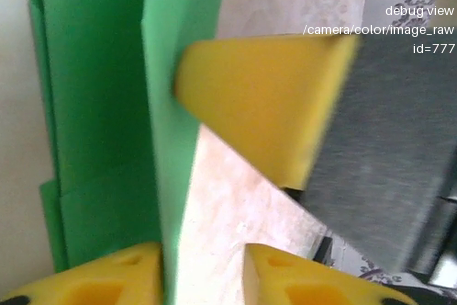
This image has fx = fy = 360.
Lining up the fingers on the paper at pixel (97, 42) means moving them 27 millimetres left and 52 millimetres up.
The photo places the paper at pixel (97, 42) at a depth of 91 millimetres.
